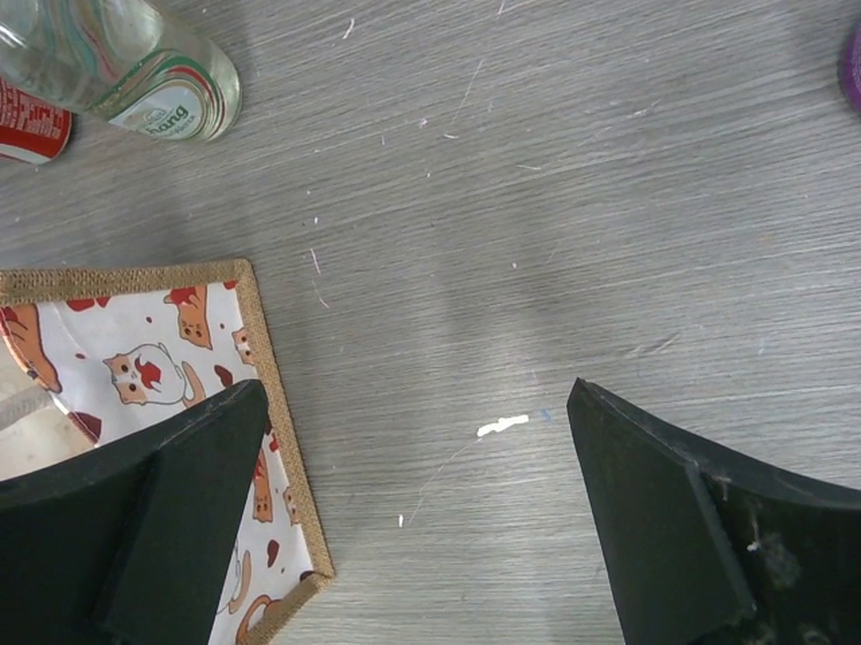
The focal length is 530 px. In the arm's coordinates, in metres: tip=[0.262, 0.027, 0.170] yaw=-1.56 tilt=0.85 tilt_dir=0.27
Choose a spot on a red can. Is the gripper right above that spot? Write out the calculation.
Red can: at (34, 126)
Going straight down, the gripper lands at: (499, 342)
Gap right in the image ≈ -0.295 m
Gap up in the image ≈ 0.137 m
Image right, in the arm's axes = (cos(yaw), sin(yaw)) = (cos(-1.56), sin(-1.56)) = (0.011, -1.000)
Image up, in the arm's axes = (-sin(yaw), cos(yaw)) = (1.000, 0.011)
Move = gap right × image right + gap up × image up = -0.295 × (0.011, -1.000) + 0.137 × (1.000, 0.011) = (0.134, 0.297) m
Goal = tip + move = (0.262, 0.027) + (0.134, 0.297) = (0.396, 0.324) m
Distance to move = √(0.134² + 0.297²) = 0.326 m
Lined up (within 0.02 m)? 0.326 ≥ 0.02, so no
